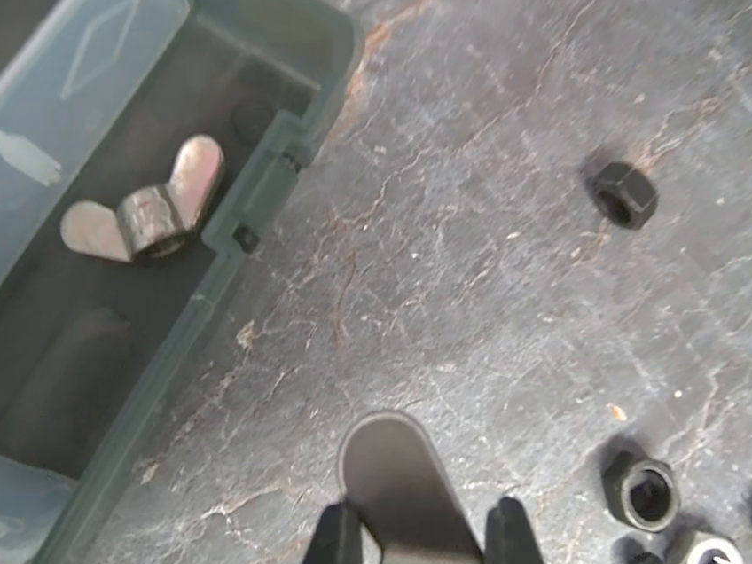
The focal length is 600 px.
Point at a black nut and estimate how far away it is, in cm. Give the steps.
Location: (624, 194)
Opposite edges: (600, 171), (648, 219)
Apparent span = sqrt((648 - 600)**2 + (219 - 171)**2) = 68 px
Actual span ~ 2.2 cm
Depth = focal length * actual span / apparent span = 600 * 2.2 / 68 = 19.4 cm
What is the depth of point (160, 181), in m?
0.199
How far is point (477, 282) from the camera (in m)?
0.210
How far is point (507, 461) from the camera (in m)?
0.198
